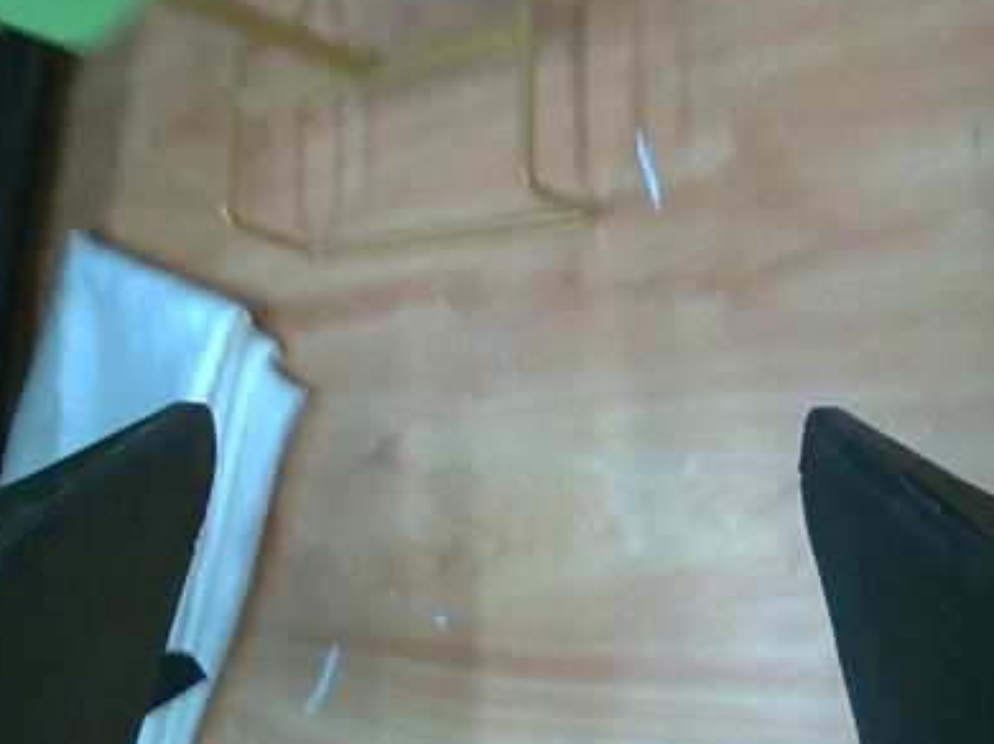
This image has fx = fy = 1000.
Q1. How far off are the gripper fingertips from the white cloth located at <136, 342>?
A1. 388 mm

